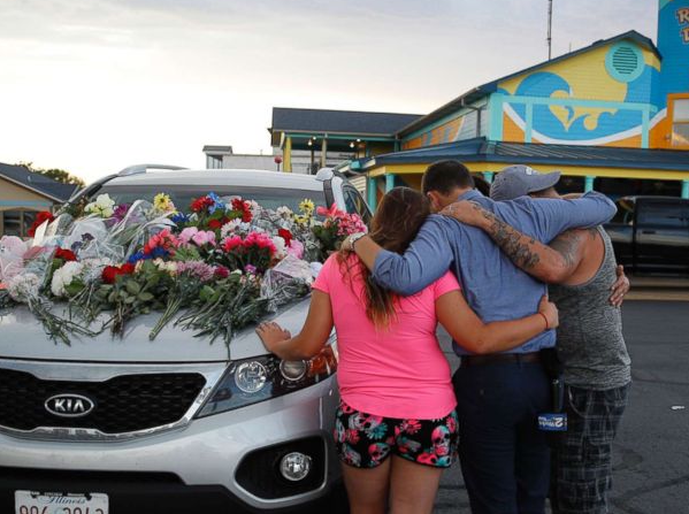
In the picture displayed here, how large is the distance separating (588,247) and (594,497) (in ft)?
3.13

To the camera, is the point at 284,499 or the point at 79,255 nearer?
the point at 284,499

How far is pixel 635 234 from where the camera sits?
1812 cm

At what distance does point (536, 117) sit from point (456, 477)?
69.4 feet

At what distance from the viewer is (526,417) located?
289 centimetres

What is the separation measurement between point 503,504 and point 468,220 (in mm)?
948

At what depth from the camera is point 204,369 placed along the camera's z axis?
3.12 m

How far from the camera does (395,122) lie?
4114 centimetres

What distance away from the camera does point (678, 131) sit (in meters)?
25.7

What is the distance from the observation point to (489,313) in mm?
2900

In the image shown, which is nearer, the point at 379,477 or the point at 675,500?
the point at 379,477

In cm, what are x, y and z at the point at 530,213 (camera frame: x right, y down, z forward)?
(62, -15, 297)

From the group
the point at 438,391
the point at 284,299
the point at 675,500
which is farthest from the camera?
the point at 675,500

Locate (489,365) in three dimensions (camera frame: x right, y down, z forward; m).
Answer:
(0.48, 0.36, 2.90)

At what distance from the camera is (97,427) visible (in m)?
3.06

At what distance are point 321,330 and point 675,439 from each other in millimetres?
3946

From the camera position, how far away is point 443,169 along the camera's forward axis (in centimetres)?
319

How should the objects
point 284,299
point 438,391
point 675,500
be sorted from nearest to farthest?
point 438,391 → point 284,299 → point 675,500

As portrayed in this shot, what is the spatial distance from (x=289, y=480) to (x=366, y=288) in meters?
0.77

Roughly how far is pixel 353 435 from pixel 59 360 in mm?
1067

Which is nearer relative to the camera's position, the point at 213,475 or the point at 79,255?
the point at 213,475

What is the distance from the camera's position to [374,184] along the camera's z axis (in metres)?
28.8

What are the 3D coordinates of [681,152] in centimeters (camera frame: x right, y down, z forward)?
(954, -296, 2497)
